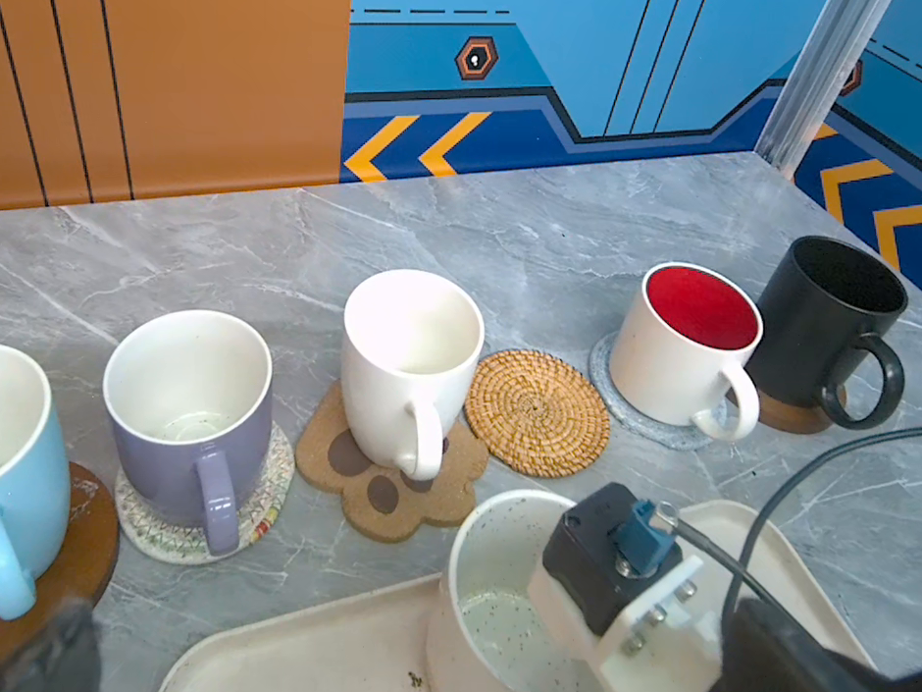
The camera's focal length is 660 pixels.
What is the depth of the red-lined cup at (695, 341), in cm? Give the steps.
True span ≈ 11.2 cm
Endpoints: (674, 424), (714, 271)
Span in pixels = sqrt((714 - 674)^2 + (424 - 271)^2) = 158 px
Depth = focal length * true span / span in pixels = 660 * 11.2 / 158 = 46.8 cm
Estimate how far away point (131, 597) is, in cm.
36.0
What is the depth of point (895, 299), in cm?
48.0
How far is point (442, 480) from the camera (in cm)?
43.0
